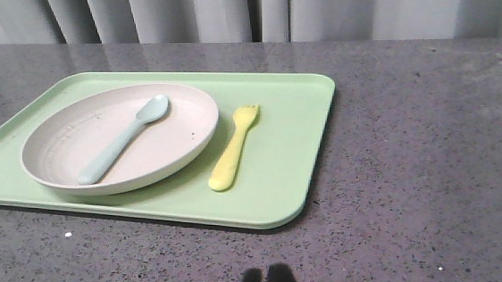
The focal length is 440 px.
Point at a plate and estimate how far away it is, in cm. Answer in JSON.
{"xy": [75, 134], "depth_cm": 48.7}
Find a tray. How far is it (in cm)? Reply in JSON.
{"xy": [268, 194], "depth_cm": 38.4}
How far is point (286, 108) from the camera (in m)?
0.502
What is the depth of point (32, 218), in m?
0.395
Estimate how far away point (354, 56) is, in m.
0.596
